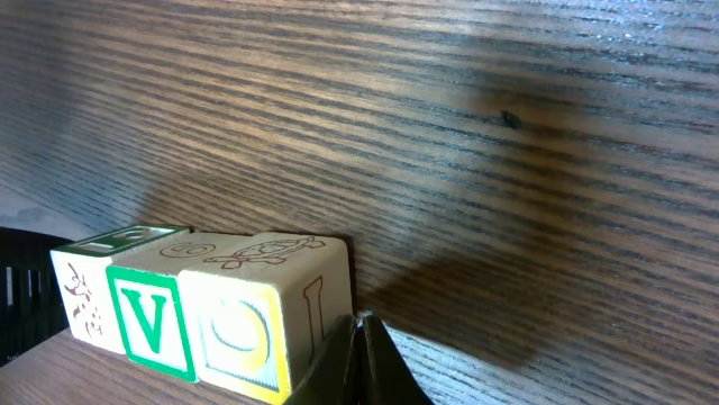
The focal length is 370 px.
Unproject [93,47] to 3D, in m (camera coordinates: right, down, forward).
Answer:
(-0.093, -0.054, 0.128)

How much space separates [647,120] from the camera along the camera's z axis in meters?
0.071

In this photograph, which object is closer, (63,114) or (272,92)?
(272,92)

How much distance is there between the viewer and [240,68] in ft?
0.344

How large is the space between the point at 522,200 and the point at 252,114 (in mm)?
77

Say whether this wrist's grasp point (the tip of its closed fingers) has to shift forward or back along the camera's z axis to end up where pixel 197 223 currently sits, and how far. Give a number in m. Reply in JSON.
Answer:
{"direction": "forward", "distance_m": 0.031}

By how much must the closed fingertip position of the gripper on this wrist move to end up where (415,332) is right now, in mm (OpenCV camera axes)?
(17, 2, 6)

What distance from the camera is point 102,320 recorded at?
10.7cm

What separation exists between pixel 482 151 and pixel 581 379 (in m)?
0.060

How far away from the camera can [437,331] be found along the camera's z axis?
9.8cm

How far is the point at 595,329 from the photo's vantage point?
83 mm

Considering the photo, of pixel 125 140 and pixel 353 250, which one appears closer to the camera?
pixel 353 250

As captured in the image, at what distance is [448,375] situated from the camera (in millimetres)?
100

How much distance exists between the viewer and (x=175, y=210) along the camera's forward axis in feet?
0.422

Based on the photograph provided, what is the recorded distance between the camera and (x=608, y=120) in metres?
0.073

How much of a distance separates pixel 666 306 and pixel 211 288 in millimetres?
99

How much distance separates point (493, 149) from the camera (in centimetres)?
8.3

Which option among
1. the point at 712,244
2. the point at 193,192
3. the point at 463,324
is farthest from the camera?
the point at 193,192

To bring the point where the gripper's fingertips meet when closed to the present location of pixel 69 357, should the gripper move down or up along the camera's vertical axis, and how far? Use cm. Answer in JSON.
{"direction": "down", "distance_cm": 4.5}

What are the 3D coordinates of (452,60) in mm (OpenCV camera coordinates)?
(22, -32, 82)

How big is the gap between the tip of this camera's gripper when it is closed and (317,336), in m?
0.011

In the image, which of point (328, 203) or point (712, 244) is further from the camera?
point (328, 203)

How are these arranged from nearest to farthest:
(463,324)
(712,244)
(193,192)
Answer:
(712,244), (463,324), (193,192)

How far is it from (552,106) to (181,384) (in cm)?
16.7

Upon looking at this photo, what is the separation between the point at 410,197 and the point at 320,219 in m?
0.028

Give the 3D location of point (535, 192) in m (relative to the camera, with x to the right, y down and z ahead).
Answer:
(0.040, -0.002, 0.081)

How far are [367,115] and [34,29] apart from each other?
5.53 inches
